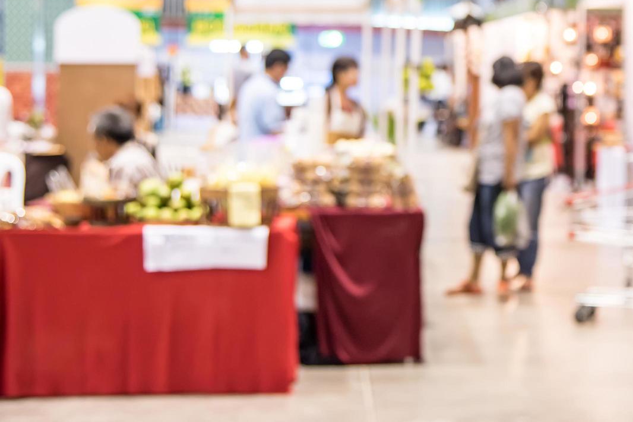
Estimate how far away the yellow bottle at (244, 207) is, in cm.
877.9
